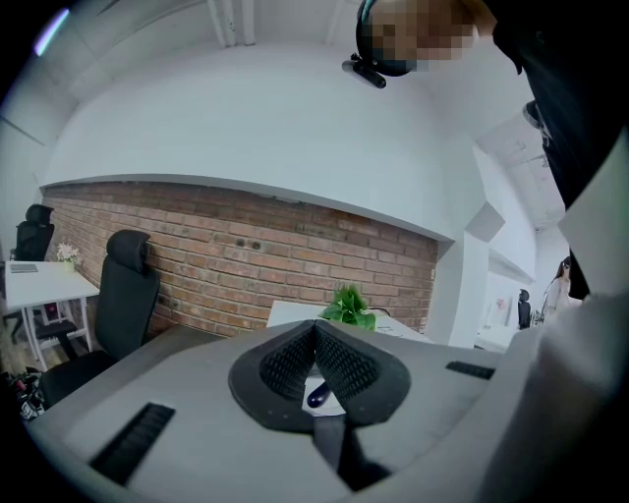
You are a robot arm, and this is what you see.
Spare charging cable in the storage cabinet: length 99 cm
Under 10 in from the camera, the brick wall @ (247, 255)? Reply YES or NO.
NO
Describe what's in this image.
A fisheye view of an office-like room with a dark gripper in front holding or hovering over a small dark purple object, plus white desks, black chairs, a green plant, a part-brick wall and a person's arm at the upper right.
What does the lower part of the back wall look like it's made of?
It looks like it's made of reddish-brown brick.
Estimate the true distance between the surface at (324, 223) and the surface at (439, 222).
about 24.6 in
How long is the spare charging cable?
99 cm
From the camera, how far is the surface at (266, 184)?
about 19.8 in
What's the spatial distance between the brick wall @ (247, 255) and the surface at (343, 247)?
about 16.9 in
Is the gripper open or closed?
The two fingers meet at the far tips but spread apart nearer the camera, so it looks mostly closed.
